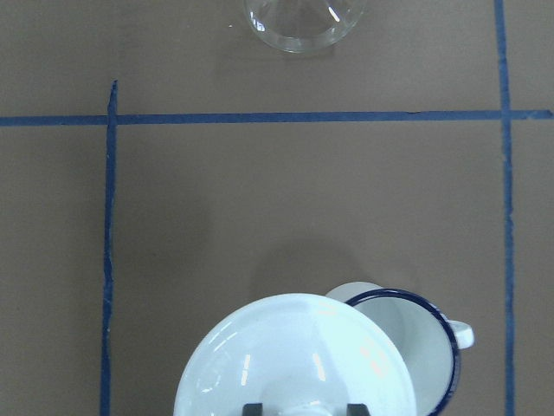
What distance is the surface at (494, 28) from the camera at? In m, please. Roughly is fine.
0.42 meters from the camera.

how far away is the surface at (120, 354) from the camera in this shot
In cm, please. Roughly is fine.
I'd estimate 39 centimeters.

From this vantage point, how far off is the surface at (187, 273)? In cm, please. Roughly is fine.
The surface at (187, 273) sits about 39 centimeters away.

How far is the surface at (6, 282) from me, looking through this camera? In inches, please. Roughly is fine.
Maybe 15 inches.

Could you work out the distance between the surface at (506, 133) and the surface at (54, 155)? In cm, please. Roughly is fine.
About 45 centimeters apart.

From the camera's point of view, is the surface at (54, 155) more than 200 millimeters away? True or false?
true

